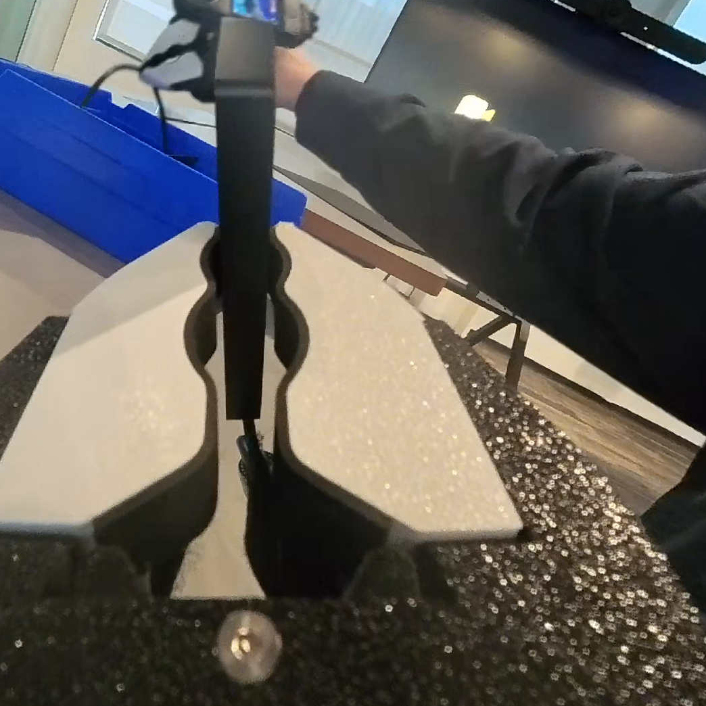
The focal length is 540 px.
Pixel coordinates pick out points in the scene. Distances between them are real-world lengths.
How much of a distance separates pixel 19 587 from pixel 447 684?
0.043 meters

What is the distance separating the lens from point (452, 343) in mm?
96

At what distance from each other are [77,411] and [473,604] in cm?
5.4

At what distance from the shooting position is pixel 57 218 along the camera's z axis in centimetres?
42.6

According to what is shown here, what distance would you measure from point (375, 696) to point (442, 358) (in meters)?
0.051

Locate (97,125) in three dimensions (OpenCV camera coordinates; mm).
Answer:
(-204, -184, 385)

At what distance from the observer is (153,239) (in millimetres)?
419

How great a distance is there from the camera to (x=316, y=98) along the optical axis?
1.617 feet

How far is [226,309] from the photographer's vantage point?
11.7 cm

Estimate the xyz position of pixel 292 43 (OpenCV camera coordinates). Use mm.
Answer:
(-50, -265, 427)

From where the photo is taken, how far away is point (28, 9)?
321.5cm

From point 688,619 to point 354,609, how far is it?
0.035 meters

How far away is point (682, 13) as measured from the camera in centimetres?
355.4

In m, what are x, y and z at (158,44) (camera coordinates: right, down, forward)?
(-0.189, -0.305, 0.469)

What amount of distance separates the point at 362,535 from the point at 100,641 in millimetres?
32

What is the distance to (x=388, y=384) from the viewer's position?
8.7 centimetres

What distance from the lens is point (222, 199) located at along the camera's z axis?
0.320 feet
